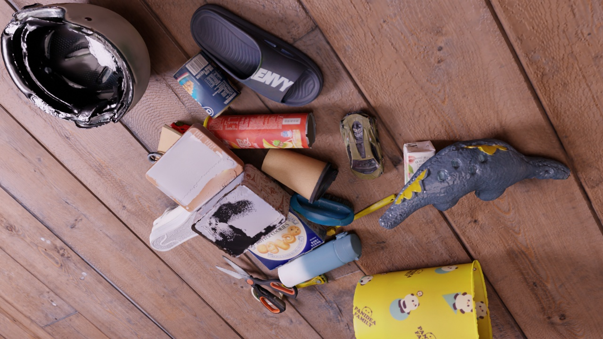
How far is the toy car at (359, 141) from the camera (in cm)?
84.1
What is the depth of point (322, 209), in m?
0.90
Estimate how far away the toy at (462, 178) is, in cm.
77.0
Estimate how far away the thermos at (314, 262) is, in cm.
102.1
